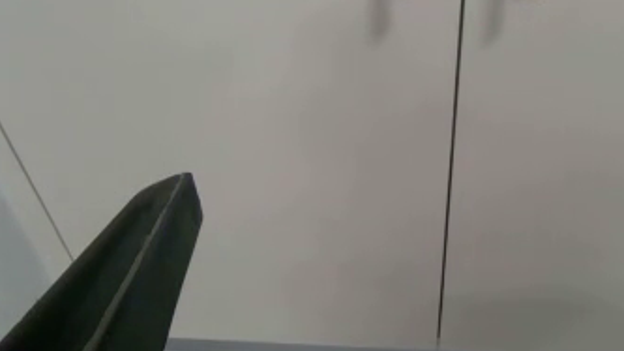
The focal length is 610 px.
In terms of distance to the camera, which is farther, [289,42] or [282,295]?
[282,295]

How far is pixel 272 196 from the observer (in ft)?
1.853

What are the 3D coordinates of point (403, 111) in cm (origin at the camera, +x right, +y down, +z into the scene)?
(7.5, -5.1, 48.5)

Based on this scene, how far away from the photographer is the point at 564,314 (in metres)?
0.615

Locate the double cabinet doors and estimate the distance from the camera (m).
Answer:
(461,96), 0.468 m

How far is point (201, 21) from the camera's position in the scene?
464 millimetres

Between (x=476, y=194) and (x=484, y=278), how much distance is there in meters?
0.114

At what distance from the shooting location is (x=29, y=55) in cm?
50.9

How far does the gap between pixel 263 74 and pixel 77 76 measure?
15.2 cm

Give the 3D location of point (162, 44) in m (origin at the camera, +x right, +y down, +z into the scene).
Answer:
(-0.111, -0.099, 0.482)

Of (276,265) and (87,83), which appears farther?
(276,265)

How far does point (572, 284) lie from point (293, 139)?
1.046ft

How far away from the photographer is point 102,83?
1.688 ft

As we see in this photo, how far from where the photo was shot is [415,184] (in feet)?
1.741

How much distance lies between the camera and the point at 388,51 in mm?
454

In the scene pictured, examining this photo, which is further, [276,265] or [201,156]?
[276,265]

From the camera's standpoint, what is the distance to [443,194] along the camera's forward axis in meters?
0.534

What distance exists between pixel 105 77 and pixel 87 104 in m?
0.036
